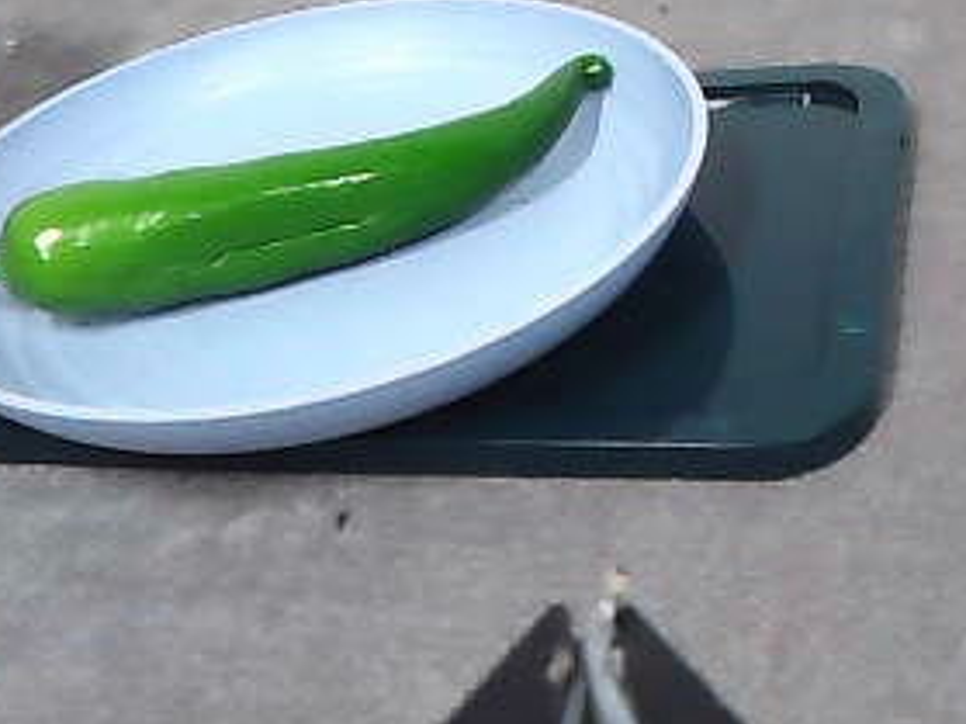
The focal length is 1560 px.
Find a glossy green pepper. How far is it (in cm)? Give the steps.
Location: (285, 195)
Edge pixels: (272, 157), (302, 278)
Size in the image = sqrt((302 - 272)^2 + (278 - 157)^2) = 125 px
True size ≈ 3.0 cm
Depth = focal length * true size / size in the image = 1560 * 3.0 / 125 = 37.4 cm
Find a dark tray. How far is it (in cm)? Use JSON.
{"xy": [791, 320], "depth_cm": 35.1}
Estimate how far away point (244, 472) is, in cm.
34.3
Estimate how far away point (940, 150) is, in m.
0.40
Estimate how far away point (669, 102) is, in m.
0.39
